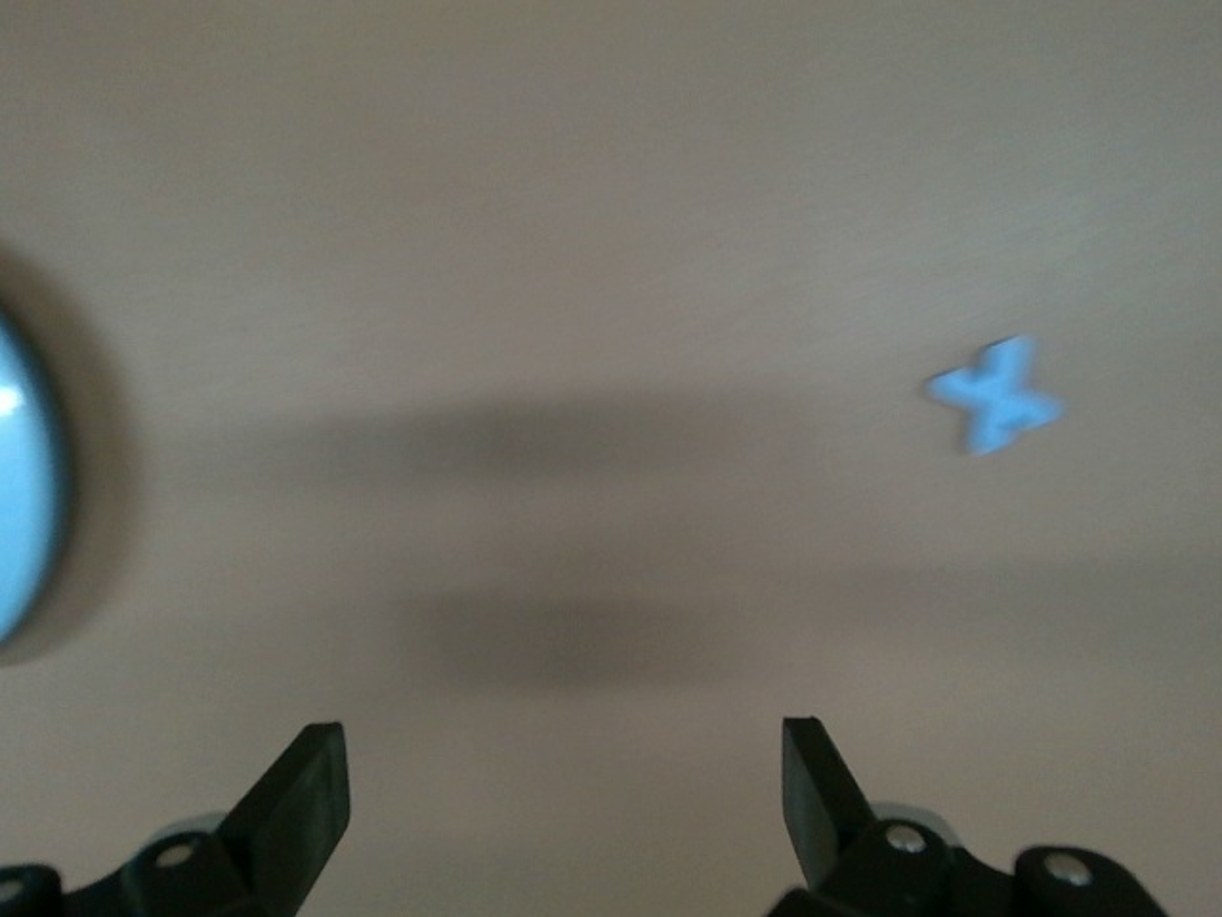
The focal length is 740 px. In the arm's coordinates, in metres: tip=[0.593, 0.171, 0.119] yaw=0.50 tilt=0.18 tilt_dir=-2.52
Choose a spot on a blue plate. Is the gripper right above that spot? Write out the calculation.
Blue plate: at (31, 430)
Going straight down, the gripper lands at: (639, 575)
Error right in the image ~ -0.248 m
Error up in the image ~ 0.056 m
Image right, in the arm's axes = (cos(yaw), sin(yaw)) = (cos(0.50), sin(0.50)) = (0.878, 0.479)
Image up, in the arm's axes = (-sin(yaw), cos(yaw)) = (-0.479, 0.878)
Move = error right * image right + error up * image up = -0.248 * (0.878, 0.479) + 0.056 * (-0.479, 0.878) = (-0.245, -0.070) m
Goal = tip + move = (0.593, 0.171) + (-0.245, -0.070) = (0.348, 0.101) m
Length of the move = sqrt((-0.245)**2 + (-0.070)**2) = 0.255 m
Lined up (within 0.02 m)? 0.255 >= 0.02, so no
